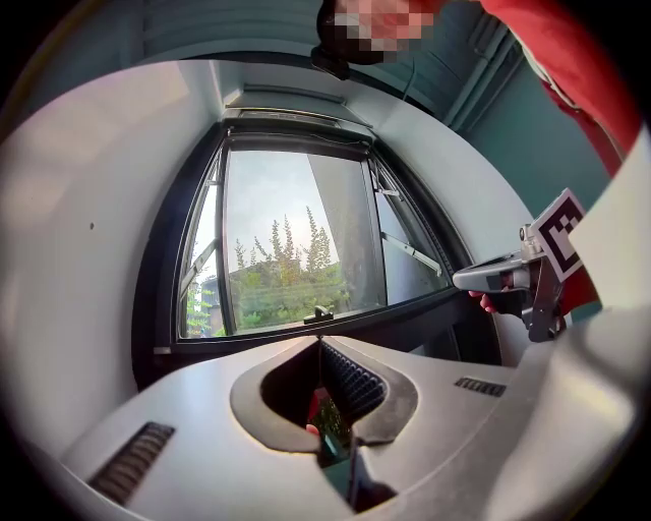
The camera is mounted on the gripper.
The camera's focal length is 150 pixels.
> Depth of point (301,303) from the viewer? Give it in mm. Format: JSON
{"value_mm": 605}
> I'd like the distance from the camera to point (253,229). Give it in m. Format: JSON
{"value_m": 0.554}
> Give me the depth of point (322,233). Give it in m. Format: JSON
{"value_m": 0.650}
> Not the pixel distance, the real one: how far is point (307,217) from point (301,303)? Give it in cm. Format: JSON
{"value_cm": 35.6}
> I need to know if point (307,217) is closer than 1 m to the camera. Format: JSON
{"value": true}
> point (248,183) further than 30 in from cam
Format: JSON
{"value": false}
